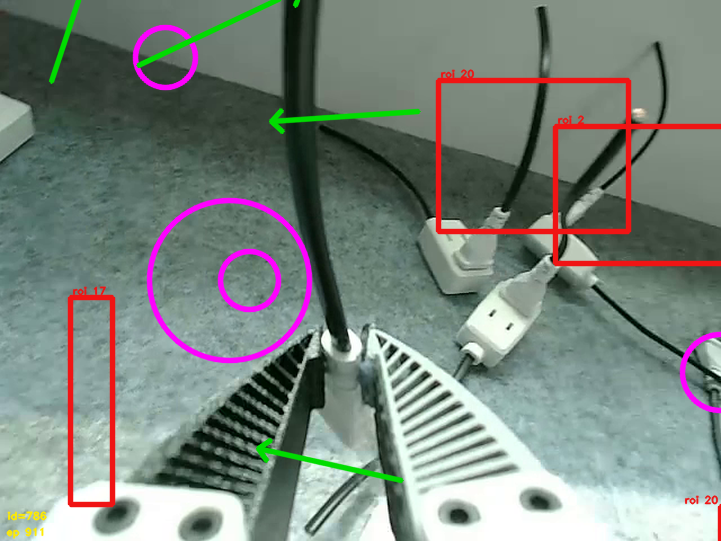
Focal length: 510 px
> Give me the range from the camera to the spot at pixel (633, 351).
~32.9 centimetres.
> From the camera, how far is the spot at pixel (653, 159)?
~43.6 centimetres.
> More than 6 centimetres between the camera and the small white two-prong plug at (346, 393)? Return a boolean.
True
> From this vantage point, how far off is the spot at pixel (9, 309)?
~22.3 centimetres.
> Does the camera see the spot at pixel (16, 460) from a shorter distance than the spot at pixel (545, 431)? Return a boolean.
True
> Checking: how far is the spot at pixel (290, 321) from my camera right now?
~26.4 centimetres.
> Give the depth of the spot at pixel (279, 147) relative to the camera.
~36.1 centimetres.
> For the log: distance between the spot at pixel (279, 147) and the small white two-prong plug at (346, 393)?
~27.2 centimetres.
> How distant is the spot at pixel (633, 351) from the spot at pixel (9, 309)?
~34.8 centimetres.
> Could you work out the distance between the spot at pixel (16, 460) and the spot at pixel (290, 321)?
~12.6 centimetres.
